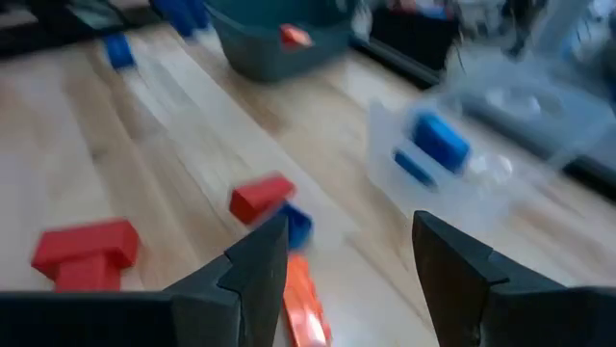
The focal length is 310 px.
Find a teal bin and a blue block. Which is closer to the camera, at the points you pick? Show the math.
Teal bin: at (246, 40), depth ≈ 38.6 cm
Blue block: at (435, 138), depth ≈ 32.0 cm
Compare the depths: 32.0 < 38.6
Answer: blue block
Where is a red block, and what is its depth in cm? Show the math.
Pixel: (262, 194)
Opposite edges: (232, 212), (286, 179)
Span in pixels = √((286 - 232)² + (212 - 179)²) = 63 px
Actual span ≈ 6.2 cm
Distance = focal length · actual span / span in pixels = 310 · 6.2 / 63 = 30.5 cm
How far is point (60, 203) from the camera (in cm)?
29.0
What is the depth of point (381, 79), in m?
0.46
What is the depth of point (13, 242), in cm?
26.2
